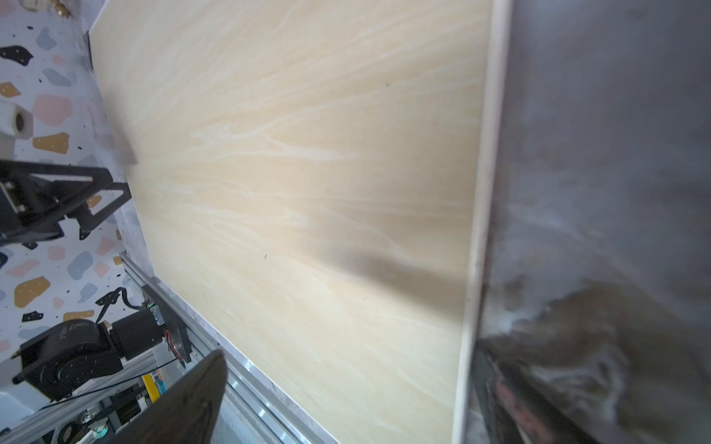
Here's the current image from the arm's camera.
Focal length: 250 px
How far off is point 298,19 from whoever took this picture?
=> Approx. 4.0 inches
Range to point 480,207?
=> Approx. 3.2 inches
camera-to-point 242,366 minus camera-to-point 440,124?
=> Approx. 7.4 inches
Can you tell me which is farther away, point 543,235 or point 200,50?
=> Point 200,50
does point 297,136 sit further than 11 inches away from the lens
Answer yes or no.
=> No
